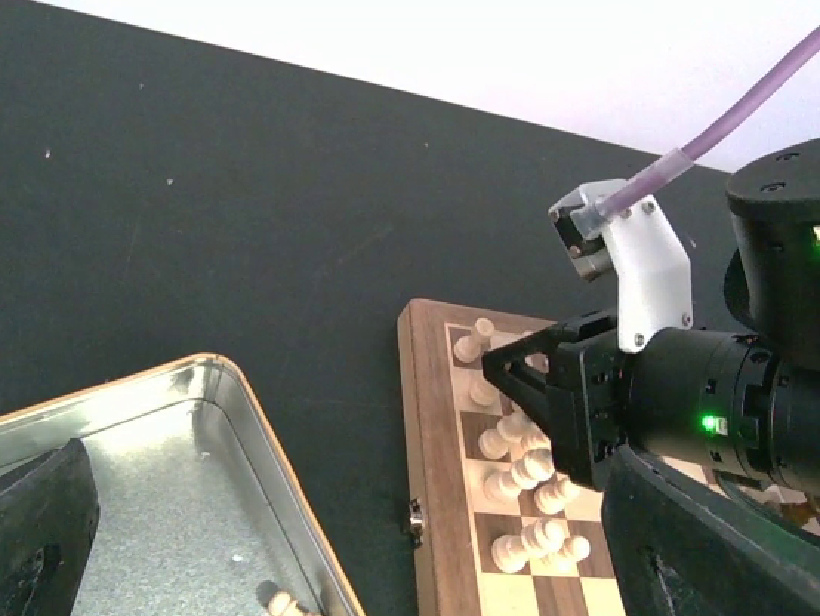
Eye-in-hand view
From the wrist camera view, is the small metal latch on the gripper's left side? Answer: no
Determine if the end effector, advanced 90 millimeters along its pointing direction, would still be short of the silver tray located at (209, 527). Answer: yes
The silver tray is the target. How far do I shift sideways and vertically to align? Answer: left by 73 millimeters; down by 166 millimeters
What advance is still needed to bring the fingertips level with the small metal latch? Answer: 157 millimeters
how far left-right is the board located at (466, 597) relative to the hand Answer: right by 57 millimeters
Along the gripper frame's vertical axis, how far is the board from where the gripper points? Answer: down by 195 millimeters
